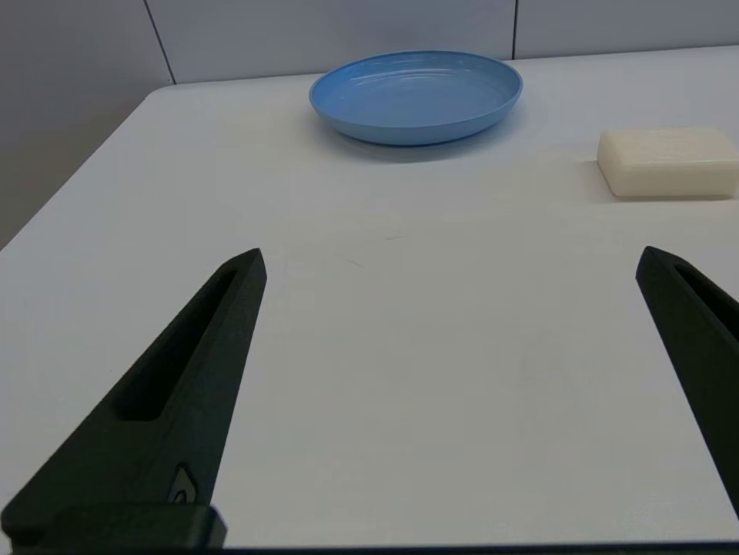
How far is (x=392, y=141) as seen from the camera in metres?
0.415

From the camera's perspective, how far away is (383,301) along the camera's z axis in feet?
0.945

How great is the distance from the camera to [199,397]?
0.275 feet

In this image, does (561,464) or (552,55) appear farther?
(552,55)

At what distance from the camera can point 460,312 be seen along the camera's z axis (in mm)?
273

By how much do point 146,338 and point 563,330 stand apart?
0.751ft

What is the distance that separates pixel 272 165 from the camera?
1.432 ft

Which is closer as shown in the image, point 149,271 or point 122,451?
point 122,451

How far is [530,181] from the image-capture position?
369 millimetres

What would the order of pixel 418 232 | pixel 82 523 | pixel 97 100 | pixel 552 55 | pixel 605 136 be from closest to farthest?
1. pixel 82 523
2. pixel 418 232
3. pixel 605 136
4. pixel 552 55
5. pixel 97 100

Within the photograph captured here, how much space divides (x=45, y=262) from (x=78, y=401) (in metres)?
0.146

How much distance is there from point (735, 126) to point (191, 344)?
48.6 centimetres

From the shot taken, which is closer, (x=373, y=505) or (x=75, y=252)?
(x=373, y=505)

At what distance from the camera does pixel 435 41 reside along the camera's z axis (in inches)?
22.80

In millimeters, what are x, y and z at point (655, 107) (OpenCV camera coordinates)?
(270, -161, 443)

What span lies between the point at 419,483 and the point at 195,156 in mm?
373

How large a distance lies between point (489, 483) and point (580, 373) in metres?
0.074

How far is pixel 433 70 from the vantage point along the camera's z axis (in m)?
0.540

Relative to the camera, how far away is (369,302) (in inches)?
11.36

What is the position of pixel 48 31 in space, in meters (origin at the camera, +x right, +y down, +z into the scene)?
(-0.356, -0.274, 0.594)

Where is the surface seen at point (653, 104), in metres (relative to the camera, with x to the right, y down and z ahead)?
(0.271, -0.166, 0.449)

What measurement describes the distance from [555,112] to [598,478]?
1.203 feet

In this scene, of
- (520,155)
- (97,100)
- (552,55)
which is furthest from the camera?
(97,100)
